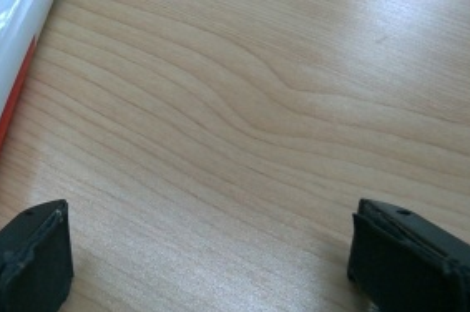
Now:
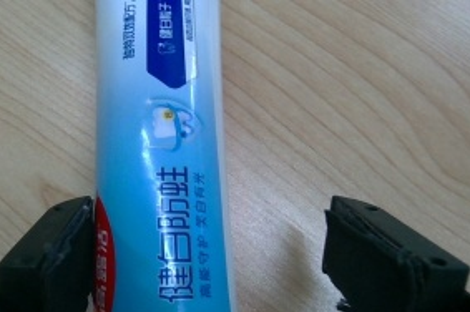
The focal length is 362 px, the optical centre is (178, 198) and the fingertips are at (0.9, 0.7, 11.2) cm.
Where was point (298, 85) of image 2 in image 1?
[109, 77]
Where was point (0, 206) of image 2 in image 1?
out of view
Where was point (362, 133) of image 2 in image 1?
[173, 106]
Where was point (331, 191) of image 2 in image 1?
[145, 160]
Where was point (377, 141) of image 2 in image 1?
[188, 111]
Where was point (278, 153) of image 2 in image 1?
[91, 135]
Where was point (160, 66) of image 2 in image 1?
out of view
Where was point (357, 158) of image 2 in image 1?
[169, 127]
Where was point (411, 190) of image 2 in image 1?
[223, 146]
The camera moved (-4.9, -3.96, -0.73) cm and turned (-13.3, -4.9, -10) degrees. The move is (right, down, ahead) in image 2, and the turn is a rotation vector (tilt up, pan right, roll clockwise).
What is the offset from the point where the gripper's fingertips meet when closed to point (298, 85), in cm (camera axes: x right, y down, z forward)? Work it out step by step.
Same point in image 1: (109, 77)
Lens distortion: small
With the camera's turn undone = (109, 77) rotated by (13.3, 4.9, 10) degrees = (167, -33)
Parallax in x = 167 − 298 = -131 px
Pixels from centre = 167 − 178 = -11 px
Depth = (focal length × move right − pixels from centre × move ahead) ÷ parallax = (362 × (-4.9) − (-11) × (-0.73)) ÷ (-131) = (-1773.8 − 8.03) ÷ (-131) = -1781.83 ÷ (-131) = 13.6 cm
Right of the camera = (x − centre x) × depth ÷ focal length = (298 − 178) × 13.6 ÷ 362 = 4.5 cm
Down from the camera = (y − centre y) × depth ÷ focal length = (85 − 198) × 13.6 ÷ 362 = -4.2 cm
From the fingertips = (right, down, depth) − fingertips = (4.5, -4.2, 13.6) − (0.9, 0.7, 11.2) = (3.6, -4.9, 2.4) cm
Between the fingers? no
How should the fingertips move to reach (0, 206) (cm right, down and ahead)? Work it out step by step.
Same point in image 1: out of view, so can't triangulate
Depth by eye ≈ 12.6 cm
Right of the camera = (x − centre x) × depth ÷ focal length = (0 − 178) × 12.6 ÷ 362 = -6.2 cm
Down from the camera = (y − centre y) × depth ÷ focal length = (206 − 198) × 12.6 ÷ 362 = 0.3 cm
From the fingertips = (right, down, depth) − fingertips = (-6.2, 0.3, 12.6) − (0.9, 0.7, 11.2) = (-7.1, -0.4, 1.4) cm
Between the fingers? no
